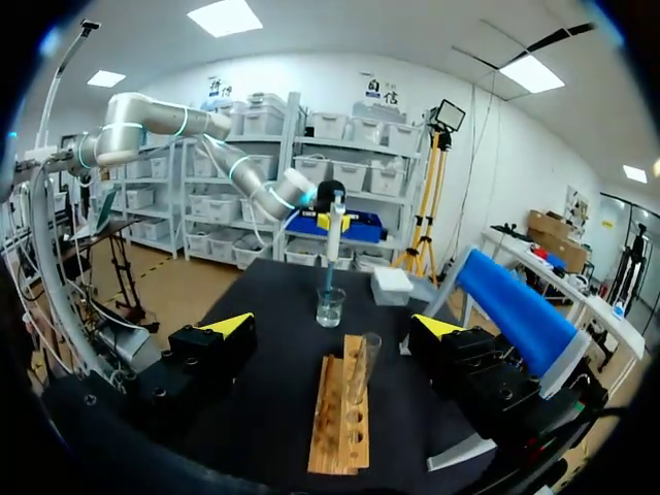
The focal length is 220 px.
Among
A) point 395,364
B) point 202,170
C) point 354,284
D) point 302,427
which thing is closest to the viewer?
point 302,427

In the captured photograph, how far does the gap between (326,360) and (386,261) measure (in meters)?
1.840

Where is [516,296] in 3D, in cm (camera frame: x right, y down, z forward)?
(24.3, 7.4, 20.8)

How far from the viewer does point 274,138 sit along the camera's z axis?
67.08 inches

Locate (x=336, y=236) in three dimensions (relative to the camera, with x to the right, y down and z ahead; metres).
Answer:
(0.004, -0.009, 0.431)

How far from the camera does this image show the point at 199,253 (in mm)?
2068

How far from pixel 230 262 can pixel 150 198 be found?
69.79 inches

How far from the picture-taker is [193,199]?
6.358 feet

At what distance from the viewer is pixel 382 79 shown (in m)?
1.914

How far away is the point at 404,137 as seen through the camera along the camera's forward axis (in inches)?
64.81

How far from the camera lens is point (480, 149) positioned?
6.751 ft

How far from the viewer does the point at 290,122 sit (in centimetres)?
165.5

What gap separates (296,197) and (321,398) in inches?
20.93

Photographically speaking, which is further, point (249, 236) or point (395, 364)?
point (249, 236)

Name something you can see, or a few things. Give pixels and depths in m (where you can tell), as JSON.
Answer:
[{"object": "pipette", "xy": [332, 238], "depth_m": 0.433}, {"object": "rack", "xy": [338, 438]}, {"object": "beaker", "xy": [330, 306]}, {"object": "test tube", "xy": [364, 371], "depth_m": 0.209}]

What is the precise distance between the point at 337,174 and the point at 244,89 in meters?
1.730

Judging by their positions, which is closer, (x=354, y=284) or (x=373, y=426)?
(x=373, y=426)

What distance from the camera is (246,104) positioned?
65.43 inches
